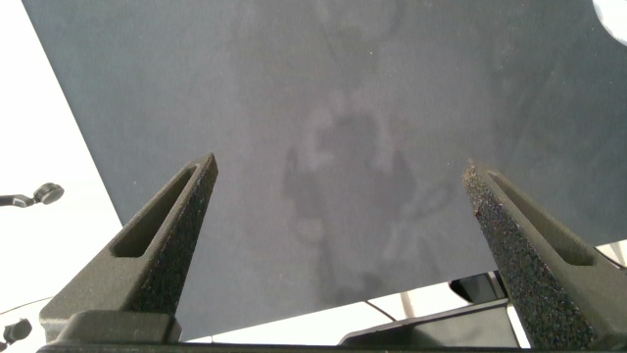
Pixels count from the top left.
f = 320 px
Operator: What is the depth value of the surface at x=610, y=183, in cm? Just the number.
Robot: 31.0
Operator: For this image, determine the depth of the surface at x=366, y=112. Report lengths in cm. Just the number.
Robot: 31.9
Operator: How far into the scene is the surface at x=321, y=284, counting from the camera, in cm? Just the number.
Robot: 36.2
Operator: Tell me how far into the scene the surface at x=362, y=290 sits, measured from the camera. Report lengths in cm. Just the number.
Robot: 35.8
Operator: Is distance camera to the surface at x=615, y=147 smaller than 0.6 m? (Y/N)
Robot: Y
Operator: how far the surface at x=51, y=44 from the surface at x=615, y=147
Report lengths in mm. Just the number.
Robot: 578
